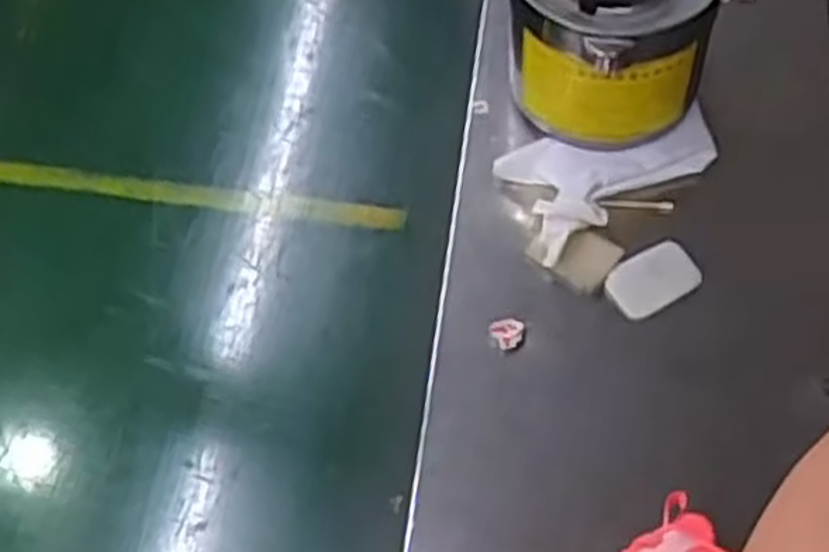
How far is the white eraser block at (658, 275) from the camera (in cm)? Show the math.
Edges: (612, 302), (691, 257)
Physical size ≈ 6.0 cm
Apparent size = sqrt((691 - 612)^2 + (302 - 257)^2) = 91 px
Focal length ≈ 1020 px
Depth = focal length * physical size / apparent size = 1020 * 6.0 / 91 = 67.3 cm
